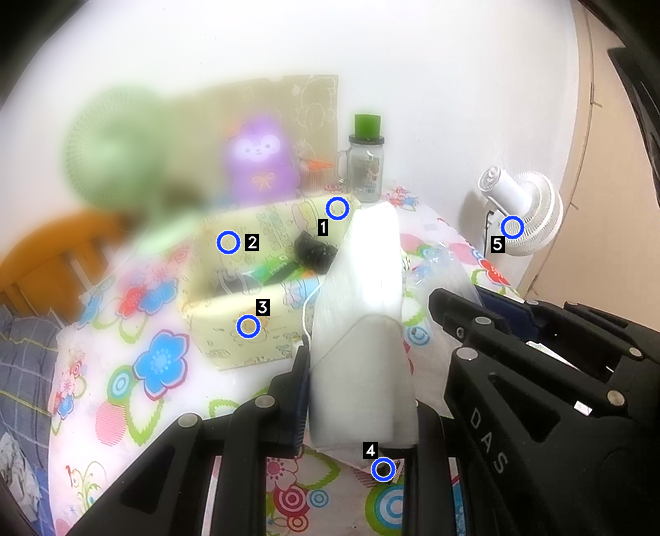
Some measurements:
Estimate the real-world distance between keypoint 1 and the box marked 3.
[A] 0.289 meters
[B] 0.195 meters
B
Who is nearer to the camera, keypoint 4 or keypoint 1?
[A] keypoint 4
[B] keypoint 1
A
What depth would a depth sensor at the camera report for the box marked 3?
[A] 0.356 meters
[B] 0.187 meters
B
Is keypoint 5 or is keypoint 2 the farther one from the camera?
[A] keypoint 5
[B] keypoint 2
A
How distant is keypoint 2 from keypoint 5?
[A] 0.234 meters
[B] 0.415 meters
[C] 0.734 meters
C
